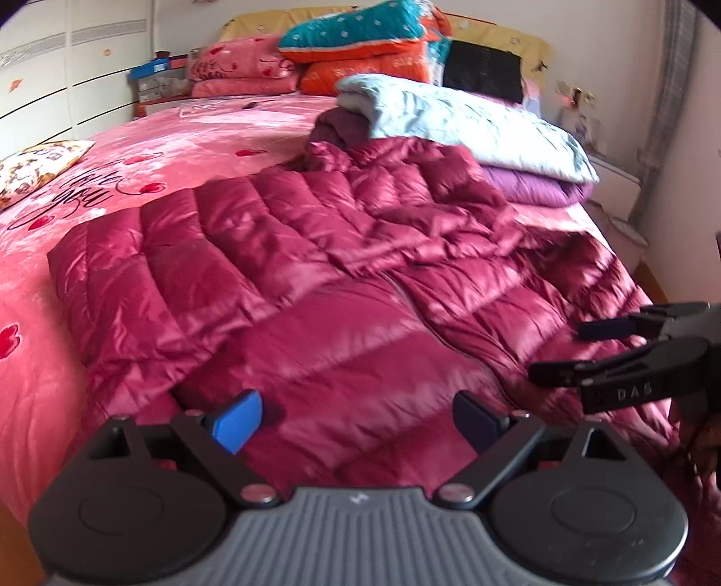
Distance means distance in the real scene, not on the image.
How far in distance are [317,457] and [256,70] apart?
1.545 m

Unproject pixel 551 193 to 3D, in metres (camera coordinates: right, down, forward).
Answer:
(0.320, -0.205, 0.457)

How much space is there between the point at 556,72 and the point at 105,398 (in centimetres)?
197.2

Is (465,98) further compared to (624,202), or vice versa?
(624,202)

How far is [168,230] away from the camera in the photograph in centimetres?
20.7

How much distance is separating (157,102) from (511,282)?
230.0cm

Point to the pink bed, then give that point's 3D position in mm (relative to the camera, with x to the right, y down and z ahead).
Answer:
(189, 130), at (-413, -461, 660)

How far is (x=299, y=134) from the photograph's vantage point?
0.613 meters

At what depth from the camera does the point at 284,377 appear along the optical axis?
158mm

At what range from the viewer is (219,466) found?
0.068 meters

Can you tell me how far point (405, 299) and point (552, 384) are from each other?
0.370 ft

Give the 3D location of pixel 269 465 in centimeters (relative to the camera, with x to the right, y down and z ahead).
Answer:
(-3.6, 6.1, 12.6)

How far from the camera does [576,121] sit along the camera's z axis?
4.079 ft

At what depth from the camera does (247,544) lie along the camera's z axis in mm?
45

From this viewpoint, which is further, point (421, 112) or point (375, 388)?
point (421, 112)

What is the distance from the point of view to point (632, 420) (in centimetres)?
15.9

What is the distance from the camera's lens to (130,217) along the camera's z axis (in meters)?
0.216

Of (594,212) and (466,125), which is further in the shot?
(594,212)
